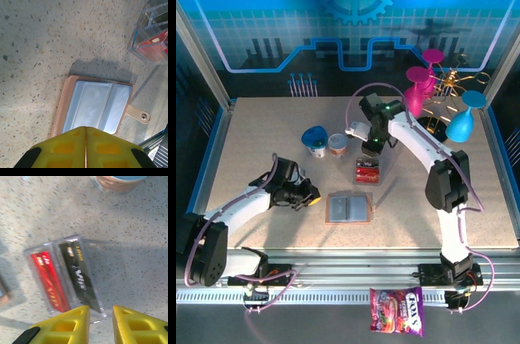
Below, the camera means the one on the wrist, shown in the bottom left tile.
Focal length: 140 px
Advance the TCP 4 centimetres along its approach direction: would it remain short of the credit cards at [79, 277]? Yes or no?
Yes
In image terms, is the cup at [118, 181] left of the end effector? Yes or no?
No
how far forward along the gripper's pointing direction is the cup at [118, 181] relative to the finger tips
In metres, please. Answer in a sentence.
Counting only the direction the gripper points, the cup at [118, 181] is ahead of the jaw tips by 0.088 metres.
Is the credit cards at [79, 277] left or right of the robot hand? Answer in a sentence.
To bring the tool in line with the credit cards at [79, 277], nudge it left.
